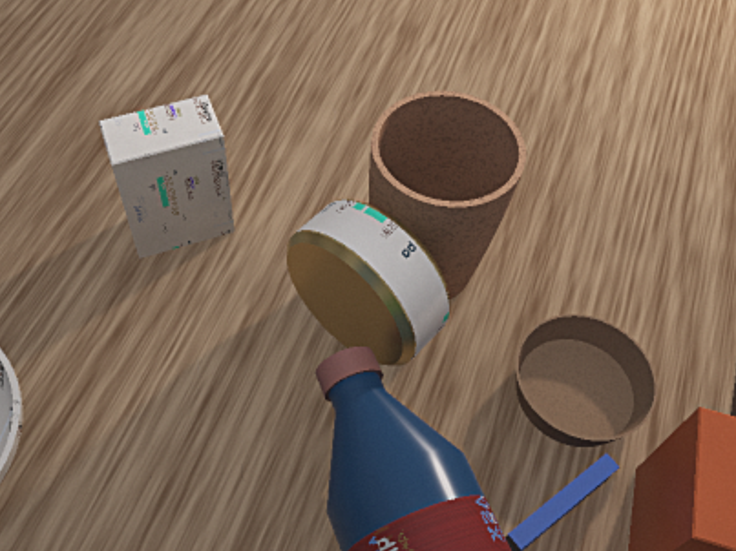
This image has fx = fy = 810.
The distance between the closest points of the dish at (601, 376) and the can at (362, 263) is 4.0 cm.
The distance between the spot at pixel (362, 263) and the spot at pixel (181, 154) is 11.2 cm.
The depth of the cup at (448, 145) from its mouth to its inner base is 9.5 cm.
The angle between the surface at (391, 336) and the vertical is 1°.
